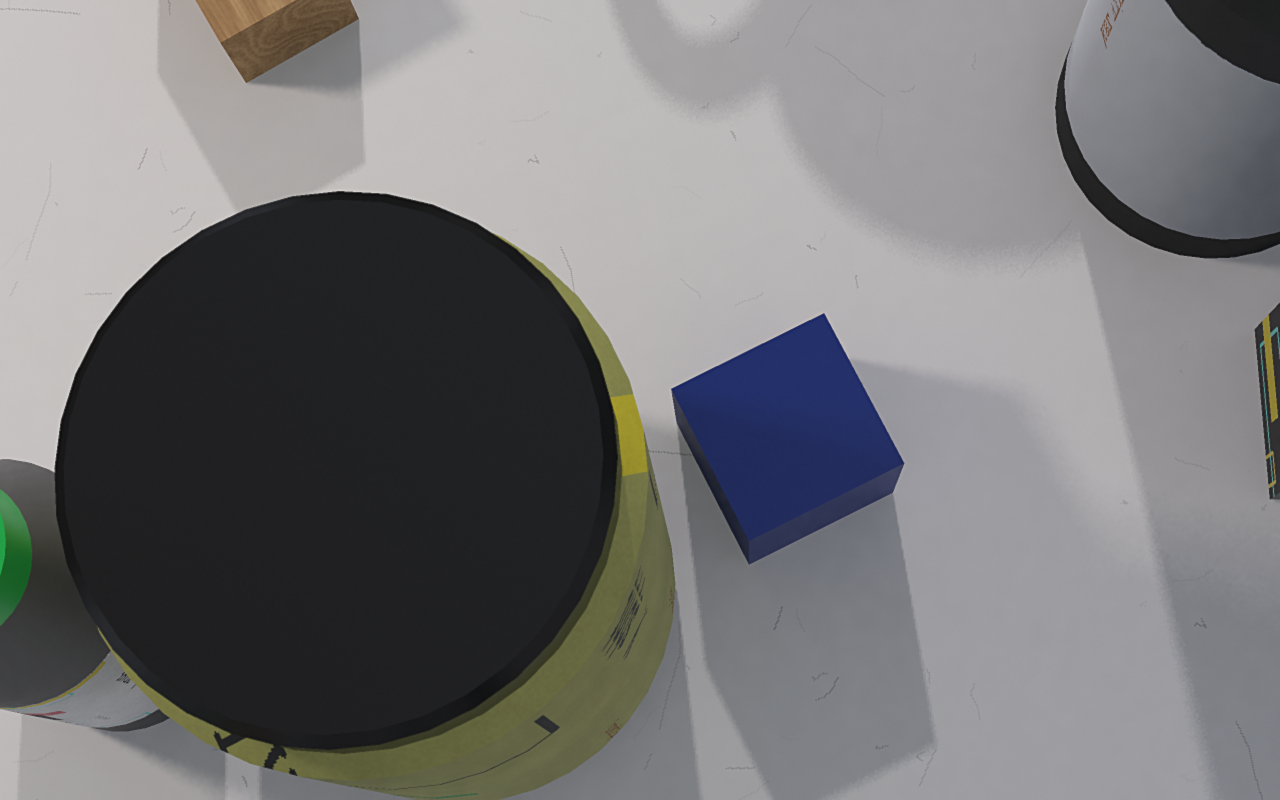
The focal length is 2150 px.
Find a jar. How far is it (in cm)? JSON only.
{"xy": [368, 501], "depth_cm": 30.9}
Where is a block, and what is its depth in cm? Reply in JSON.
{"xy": [787, 438], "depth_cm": 42.8}
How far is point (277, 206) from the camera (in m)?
0.320
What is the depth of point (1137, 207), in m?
0.452
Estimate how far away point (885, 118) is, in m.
0.477
